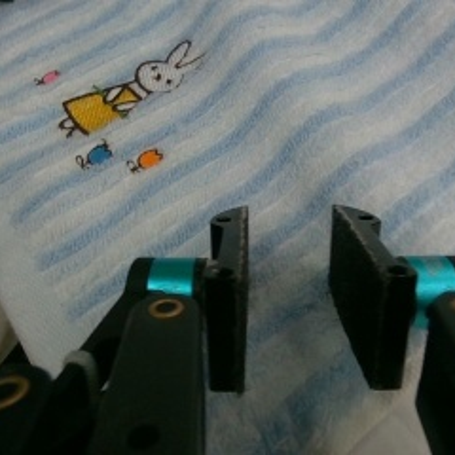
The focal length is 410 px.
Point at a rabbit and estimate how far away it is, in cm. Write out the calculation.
Pixel: (93, 109)
Endpoints: (59, 127), (201, 55)
Size in pixels = √((201 - 59)² + (127 - 55)²) = 159 px
Physical size ≈ 7.0 cm
Distance from the camera = focal length × physical size / size in pixels = 410 × 7.0 / 159 = 18.1 cm
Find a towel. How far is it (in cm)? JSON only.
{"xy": [122, 118], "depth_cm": 17.6}
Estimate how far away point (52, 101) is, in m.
0.18
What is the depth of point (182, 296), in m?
0.07
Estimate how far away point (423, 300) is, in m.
0.07
